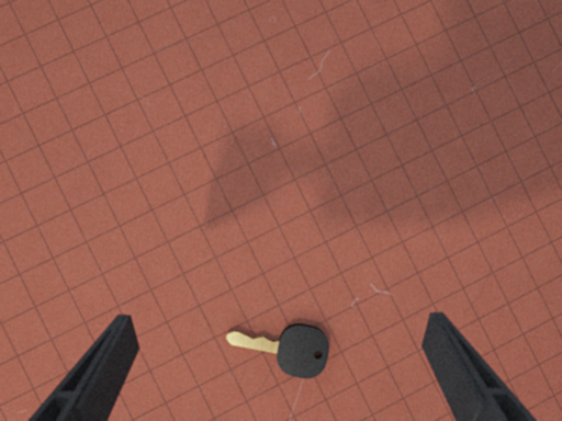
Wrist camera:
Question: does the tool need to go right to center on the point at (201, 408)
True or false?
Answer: False

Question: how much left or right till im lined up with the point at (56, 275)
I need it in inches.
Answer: left 4.3

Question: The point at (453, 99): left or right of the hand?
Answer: right

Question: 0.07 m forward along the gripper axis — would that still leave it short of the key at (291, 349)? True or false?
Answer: False

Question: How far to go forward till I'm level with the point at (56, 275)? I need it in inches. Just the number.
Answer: 2.1

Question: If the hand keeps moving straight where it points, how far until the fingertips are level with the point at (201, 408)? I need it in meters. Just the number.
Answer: 0.023

